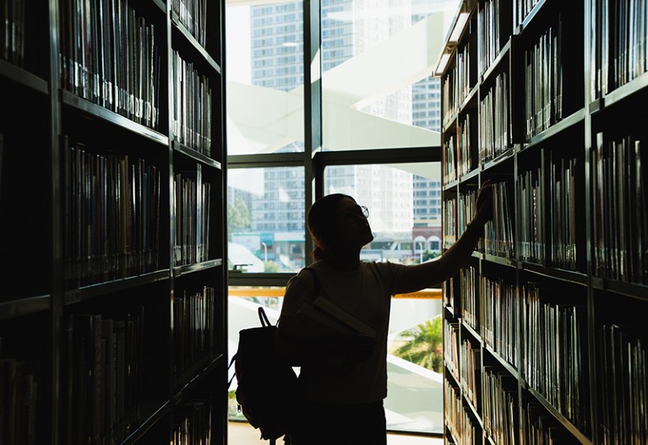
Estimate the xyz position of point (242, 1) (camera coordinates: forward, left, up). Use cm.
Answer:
(406, 62, 169)

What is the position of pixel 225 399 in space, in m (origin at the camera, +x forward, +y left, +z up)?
(2.56, 0.47, -0.85)

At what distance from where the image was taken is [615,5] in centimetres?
108

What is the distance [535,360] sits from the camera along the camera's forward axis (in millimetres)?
1655

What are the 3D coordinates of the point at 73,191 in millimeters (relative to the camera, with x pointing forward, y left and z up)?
(1205, 569, 71)

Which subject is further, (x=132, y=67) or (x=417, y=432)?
(x=417, y=432)

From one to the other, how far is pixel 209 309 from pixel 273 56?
2.40 meters

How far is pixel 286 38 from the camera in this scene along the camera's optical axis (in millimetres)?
4102

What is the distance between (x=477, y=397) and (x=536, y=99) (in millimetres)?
1551

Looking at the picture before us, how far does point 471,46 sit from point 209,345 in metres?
1.85

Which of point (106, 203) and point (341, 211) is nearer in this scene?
point (106, 203)

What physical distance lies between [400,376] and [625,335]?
3048 millimetres

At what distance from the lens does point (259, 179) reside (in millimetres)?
4133

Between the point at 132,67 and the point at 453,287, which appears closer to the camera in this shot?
the point at 132,67

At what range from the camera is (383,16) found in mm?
4008

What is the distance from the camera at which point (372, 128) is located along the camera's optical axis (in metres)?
4.02

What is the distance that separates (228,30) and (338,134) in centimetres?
121

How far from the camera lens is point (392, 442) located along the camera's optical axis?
3.84m

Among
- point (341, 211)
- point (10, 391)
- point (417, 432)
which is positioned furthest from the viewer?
point (417, 432)

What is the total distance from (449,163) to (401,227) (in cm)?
75

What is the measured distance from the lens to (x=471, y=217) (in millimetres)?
2672

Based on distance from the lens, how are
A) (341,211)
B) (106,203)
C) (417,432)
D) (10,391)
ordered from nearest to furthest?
(10,391), (106,203), (341,211), (417,432)

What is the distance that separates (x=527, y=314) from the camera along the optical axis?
173 centimetres
